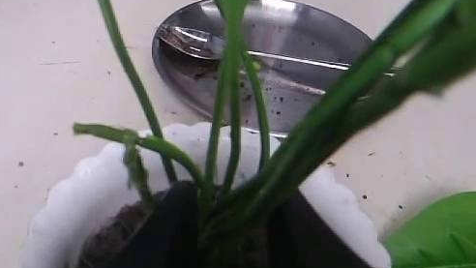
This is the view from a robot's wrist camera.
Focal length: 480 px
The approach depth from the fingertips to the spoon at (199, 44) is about 27 centimetres.
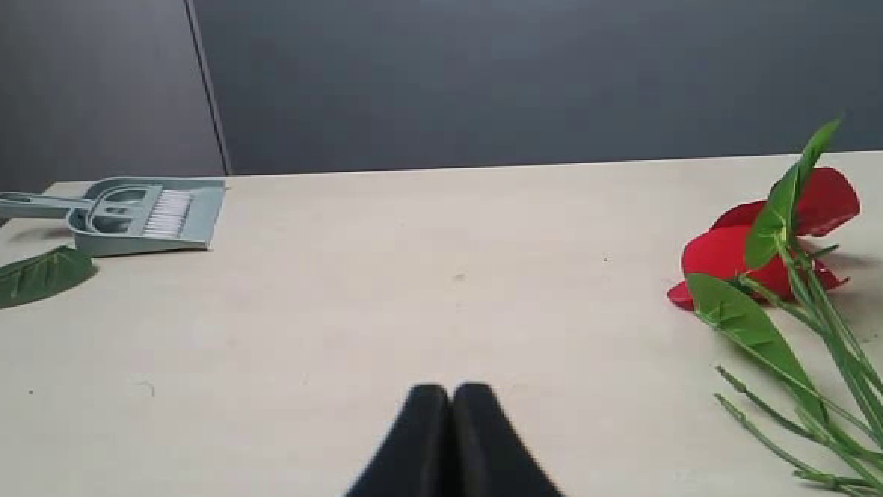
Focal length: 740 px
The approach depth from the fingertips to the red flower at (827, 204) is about 35 centimetres.
